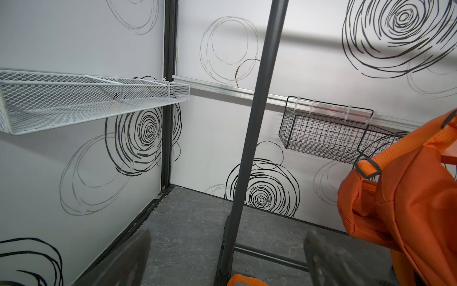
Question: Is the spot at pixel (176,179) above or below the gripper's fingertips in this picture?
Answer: above

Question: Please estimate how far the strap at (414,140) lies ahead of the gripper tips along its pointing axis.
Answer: 18.9 centimeters

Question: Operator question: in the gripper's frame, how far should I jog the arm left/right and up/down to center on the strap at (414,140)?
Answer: right by 32.9 centimeters, then down by 3.1 centimeters

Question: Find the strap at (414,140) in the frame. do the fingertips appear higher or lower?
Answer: lower

